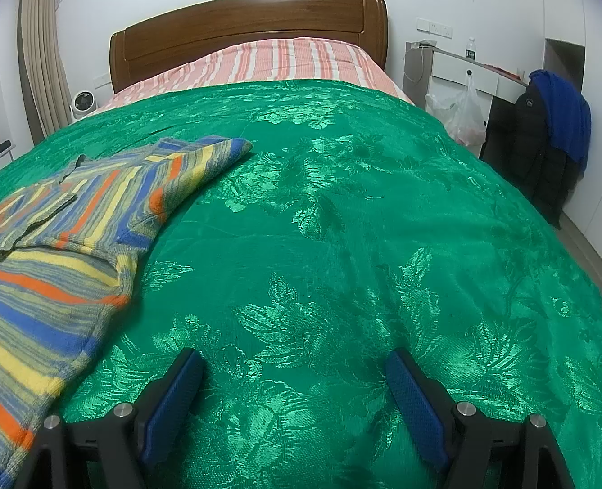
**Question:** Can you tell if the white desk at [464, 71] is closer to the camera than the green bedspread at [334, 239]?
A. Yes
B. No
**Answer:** B.

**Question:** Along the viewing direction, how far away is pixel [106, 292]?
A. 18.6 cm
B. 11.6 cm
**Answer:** B.

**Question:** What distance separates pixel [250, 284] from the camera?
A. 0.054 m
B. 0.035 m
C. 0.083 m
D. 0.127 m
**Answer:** D.

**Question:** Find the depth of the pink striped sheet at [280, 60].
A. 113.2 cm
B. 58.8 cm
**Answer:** A.

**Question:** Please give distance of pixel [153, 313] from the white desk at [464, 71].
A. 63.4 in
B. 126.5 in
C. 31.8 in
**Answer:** A.

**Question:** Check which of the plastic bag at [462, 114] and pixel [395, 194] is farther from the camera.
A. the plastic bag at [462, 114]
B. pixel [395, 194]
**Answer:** A.

